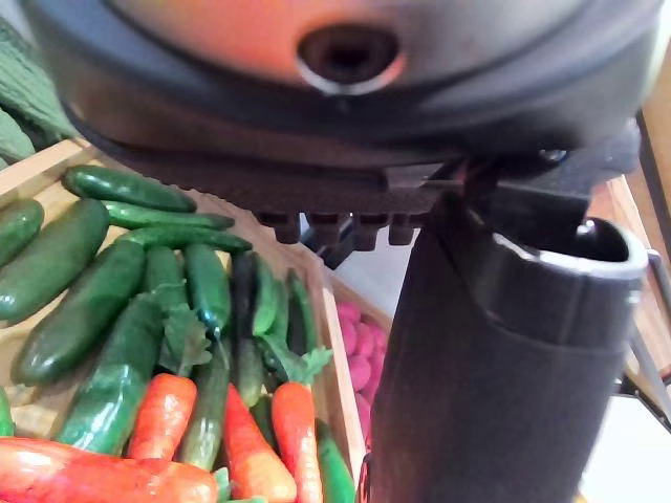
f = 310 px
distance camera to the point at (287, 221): 10.5 cm
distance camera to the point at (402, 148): 5.7 cm
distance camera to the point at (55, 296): 25.9 cm
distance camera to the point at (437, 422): 6.6 cm
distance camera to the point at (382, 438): 8.7 cm
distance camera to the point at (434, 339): 6.6 cm
